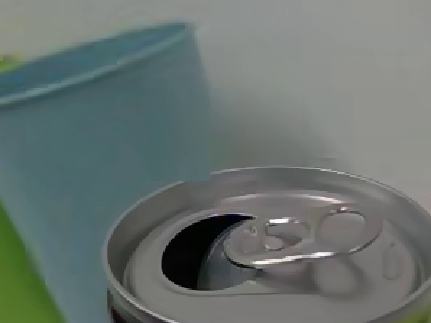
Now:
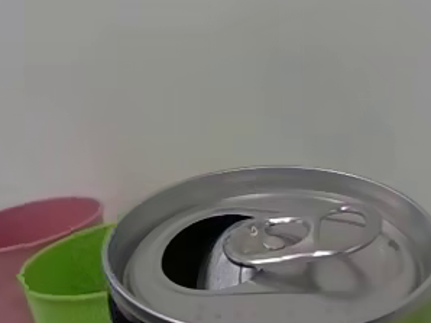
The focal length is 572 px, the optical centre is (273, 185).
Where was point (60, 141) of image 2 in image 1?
out of view
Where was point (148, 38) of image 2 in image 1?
out of view
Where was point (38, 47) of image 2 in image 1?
out of view
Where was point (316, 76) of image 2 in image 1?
out of view
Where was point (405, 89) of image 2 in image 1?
out of view
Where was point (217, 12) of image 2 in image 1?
out of view
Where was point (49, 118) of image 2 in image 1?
out of view
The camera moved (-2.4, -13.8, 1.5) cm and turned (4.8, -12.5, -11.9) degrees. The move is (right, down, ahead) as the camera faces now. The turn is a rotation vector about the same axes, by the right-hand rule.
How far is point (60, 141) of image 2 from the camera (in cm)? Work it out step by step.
Match in image 1: out of view, so can't triangulate
Estimated depth ≈ 76.1 cm
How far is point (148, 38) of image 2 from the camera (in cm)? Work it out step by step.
Match in image 1: out of view, so can't triangulate
Estimated depth ≈ 59.1 cm
